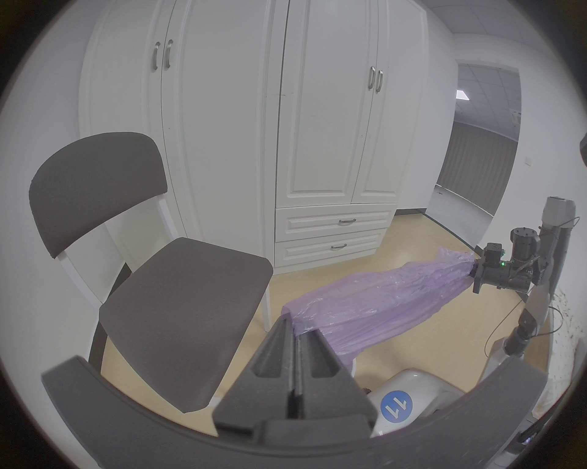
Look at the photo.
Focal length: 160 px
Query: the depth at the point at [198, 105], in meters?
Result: 0.365
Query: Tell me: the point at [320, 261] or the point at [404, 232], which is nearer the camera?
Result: point at [320, 261]
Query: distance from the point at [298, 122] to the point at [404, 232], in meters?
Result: 1.583
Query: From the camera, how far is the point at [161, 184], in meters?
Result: 0.378
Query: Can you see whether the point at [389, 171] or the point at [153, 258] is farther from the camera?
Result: point at [389, 171]
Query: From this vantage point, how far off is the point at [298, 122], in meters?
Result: 0.499
